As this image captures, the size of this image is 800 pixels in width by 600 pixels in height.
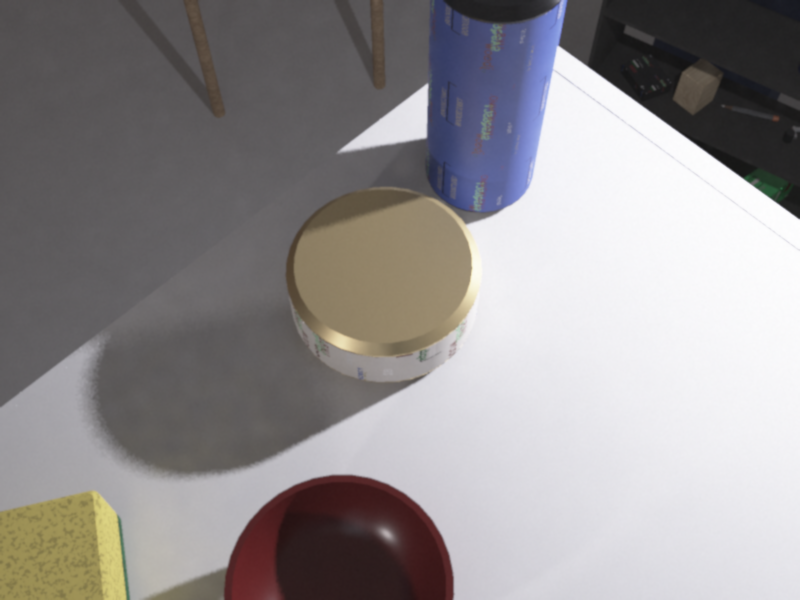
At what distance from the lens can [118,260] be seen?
2.116 meters

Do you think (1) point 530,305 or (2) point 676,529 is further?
(1) point 530,305

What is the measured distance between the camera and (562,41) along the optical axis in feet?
7.890

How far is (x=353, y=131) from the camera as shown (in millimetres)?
2277

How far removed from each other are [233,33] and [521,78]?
2.153 meters

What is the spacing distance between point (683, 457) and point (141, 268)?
1.817 metres

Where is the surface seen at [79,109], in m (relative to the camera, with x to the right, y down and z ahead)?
(-0.746, -0.443, 2.313)

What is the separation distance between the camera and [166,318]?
0.455 m

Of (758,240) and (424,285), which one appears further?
(758,240)

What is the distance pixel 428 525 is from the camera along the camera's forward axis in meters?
0.382

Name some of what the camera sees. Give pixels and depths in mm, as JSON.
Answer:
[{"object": "can", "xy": [384, 284], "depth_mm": 422}]

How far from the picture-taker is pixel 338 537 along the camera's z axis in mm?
401

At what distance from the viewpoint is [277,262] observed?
469 mm

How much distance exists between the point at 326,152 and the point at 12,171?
70.4cm

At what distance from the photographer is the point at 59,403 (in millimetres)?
435

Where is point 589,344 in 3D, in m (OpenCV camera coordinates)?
(0.085, 0.020, 0.447)

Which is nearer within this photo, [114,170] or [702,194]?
[702,194]

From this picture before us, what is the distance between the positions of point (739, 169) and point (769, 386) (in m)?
1.898
